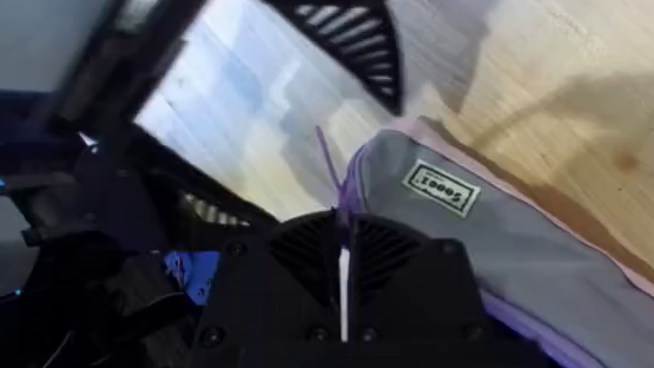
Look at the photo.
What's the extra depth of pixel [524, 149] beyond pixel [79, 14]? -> 125 mm
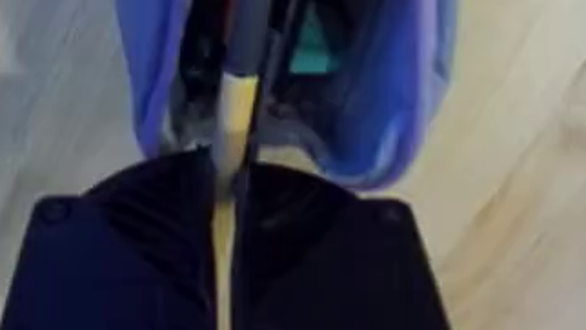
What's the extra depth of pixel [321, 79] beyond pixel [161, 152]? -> 33 mm
